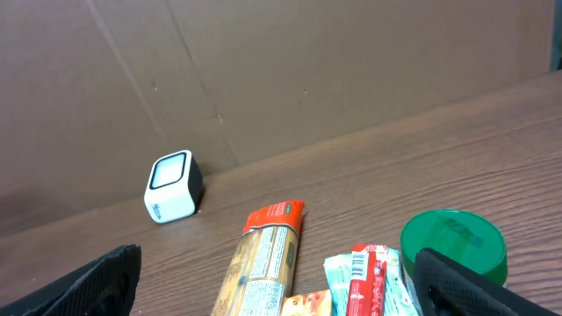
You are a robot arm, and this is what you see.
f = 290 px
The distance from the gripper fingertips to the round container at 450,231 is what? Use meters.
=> Around 0.17 m to the round container at 450,231.
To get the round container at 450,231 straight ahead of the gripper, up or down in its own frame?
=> Move down.
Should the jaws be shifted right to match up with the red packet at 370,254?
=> yes
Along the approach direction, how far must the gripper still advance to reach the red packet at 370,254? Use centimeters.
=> Around 14 cm to go.
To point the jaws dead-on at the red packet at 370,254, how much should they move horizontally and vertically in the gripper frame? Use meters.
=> It's 0.09 m to the right and 0.13 m down in the gripper's frame.
